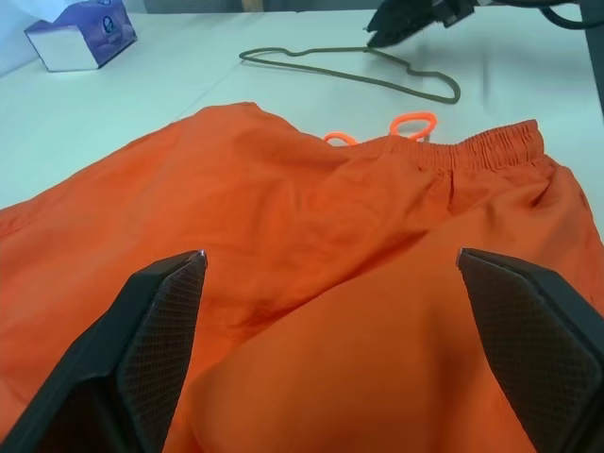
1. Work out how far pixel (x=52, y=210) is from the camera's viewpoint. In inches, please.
10.3 inches.
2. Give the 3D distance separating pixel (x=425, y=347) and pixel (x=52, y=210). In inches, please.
10.3 inches.
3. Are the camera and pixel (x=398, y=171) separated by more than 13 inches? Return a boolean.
False
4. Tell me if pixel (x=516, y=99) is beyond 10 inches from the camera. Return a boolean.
True
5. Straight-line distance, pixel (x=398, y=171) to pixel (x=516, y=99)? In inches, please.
6.8 inches.
